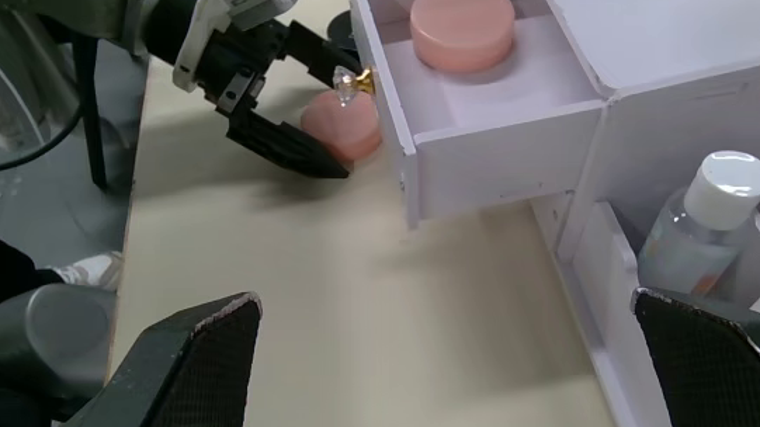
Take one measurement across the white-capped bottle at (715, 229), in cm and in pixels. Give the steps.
True span ≈ 3.2 cm
Endpoints: (667, 205), (743, 243)
Span in the image = √((743 - 667)² + (243 - 205)²) = 85 px
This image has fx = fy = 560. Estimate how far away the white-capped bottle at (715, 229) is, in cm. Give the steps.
Distance = focal length · true span / span in the image = 560 · 3.2 / 85 = 21.1 cm
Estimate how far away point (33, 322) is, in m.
0.414
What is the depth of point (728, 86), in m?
0.202
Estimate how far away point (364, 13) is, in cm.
25.8
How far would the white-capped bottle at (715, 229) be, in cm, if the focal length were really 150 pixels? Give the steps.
Distance = focal length · true span / span in the image = 150 · 3.2 / 85 = 5.6 cm
